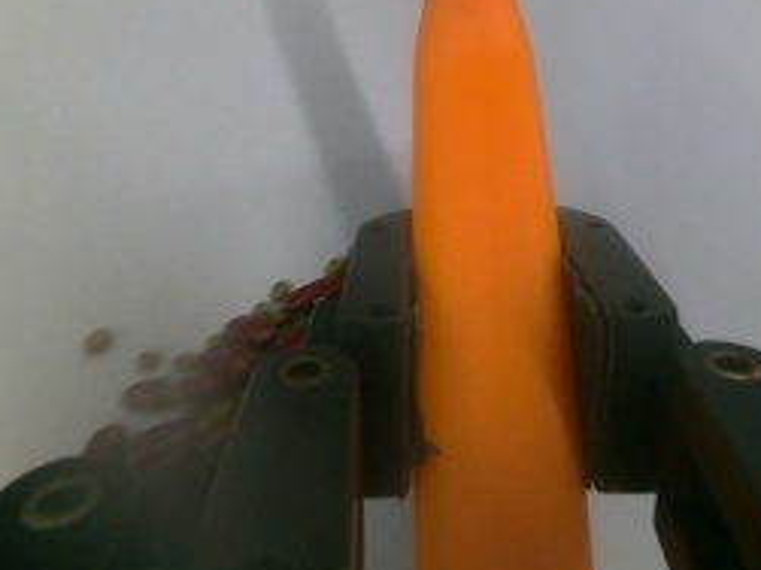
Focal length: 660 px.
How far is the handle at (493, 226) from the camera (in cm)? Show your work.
True size ≈ 2.0 cm
Endpoints: (413, 228), (556, 226)
Apparent size = √((556 - 413)² + (228 - 226)²) = 143 px
Distance from the camera = focal length × true size / apparent size = 660 × 2.0 / 143 = 9.2 cm
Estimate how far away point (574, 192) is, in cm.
18.3
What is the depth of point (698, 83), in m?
0.210
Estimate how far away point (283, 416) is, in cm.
6.2
